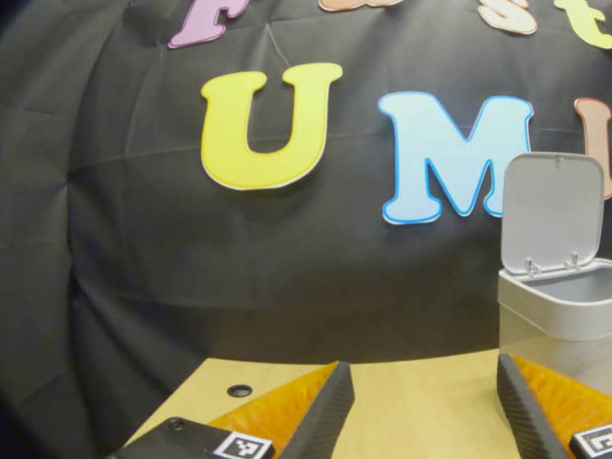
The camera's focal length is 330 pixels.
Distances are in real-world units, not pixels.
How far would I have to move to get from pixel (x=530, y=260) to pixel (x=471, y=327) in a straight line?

approx. 0.336 m

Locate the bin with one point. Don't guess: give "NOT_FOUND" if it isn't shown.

(x=585, y=324)

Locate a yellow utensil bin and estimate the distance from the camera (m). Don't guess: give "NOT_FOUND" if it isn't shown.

NOT_FOUND

